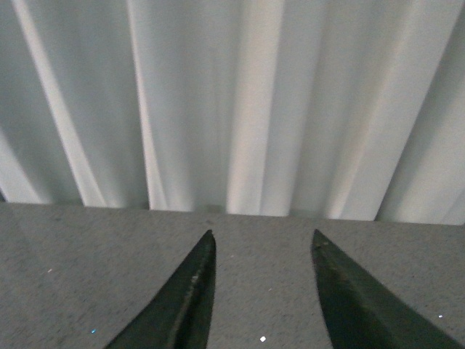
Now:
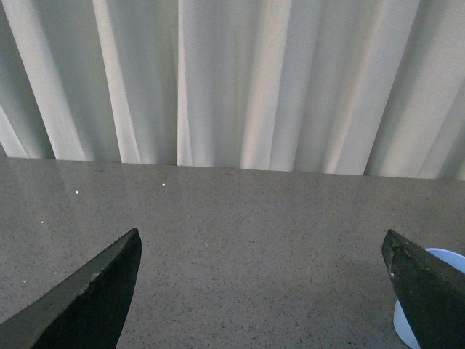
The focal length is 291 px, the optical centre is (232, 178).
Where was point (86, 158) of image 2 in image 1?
[42, 201]
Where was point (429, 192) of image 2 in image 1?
[459, 248]
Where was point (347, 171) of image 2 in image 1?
[355, 217]
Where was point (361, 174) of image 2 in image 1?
[372, 220]
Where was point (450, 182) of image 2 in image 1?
out of view
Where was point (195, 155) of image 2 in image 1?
[169, 198]
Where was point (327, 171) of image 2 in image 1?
[330, 217]
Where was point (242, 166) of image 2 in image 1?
[227, 211]
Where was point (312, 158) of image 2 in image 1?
[313, 200]
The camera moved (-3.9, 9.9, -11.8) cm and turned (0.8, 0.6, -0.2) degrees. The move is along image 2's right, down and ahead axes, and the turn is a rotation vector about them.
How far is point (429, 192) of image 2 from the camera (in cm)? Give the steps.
In image 1: (459, 248)
Lens distortion: small
Without the rotation = (459, 248) rotated by (-0.8, -0.6, 0.2) degrees = (455, 253)
Disparity in y = 253 - 192 = 61 px
Pixels from centre = 253 - 178 = 75 px
Depth = (focal length * move down - pixels from centre * move ahead) / disparity = (291 * 9.9 - 75 * (-11.8)) / 61 = (2880.9 - (-885)) / 61 = 3765.9 / 61 = 61.7 cm
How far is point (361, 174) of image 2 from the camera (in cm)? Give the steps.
In image 1: (372, 220)
Lens distortion: small
Without the rotation = (372, 220) rotated by (-0.8, -0.6, 0.2) degrees = (368, 224)
Disparity in y = 224 - 174 = 50 px
Pixels from centre = 224 - 178 = 46 px
Depth = (focal length * move down - pixels from centre * move ahead) / disparity = (291 * 9.9 - 46 * (-11.8)) / 50 = (2880.9 - (-542.8)) / 50 = 3423.7 / 50 = 68.5 cm
